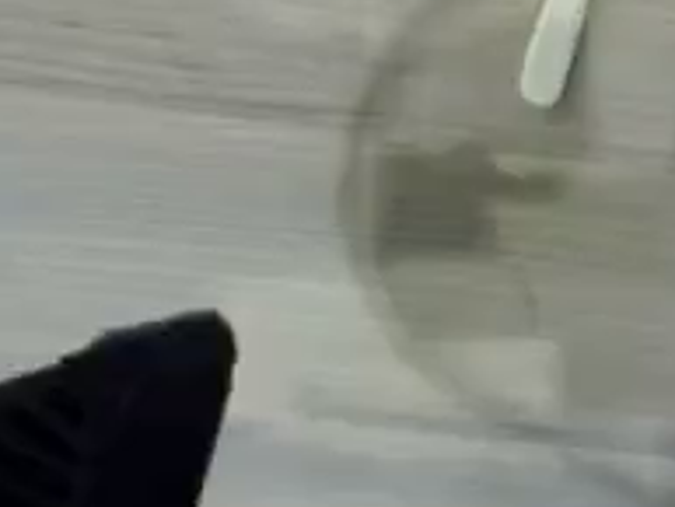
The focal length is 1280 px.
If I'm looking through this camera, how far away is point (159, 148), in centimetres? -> 38.9 centimetres
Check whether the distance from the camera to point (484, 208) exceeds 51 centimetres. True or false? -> false
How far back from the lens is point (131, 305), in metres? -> 0.400 metres
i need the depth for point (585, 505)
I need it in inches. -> 15.3 inches
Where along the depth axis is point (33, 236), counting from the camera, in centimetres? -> 40.1 centimetres
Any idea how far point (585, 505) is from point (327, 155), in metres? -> 0.133 metres
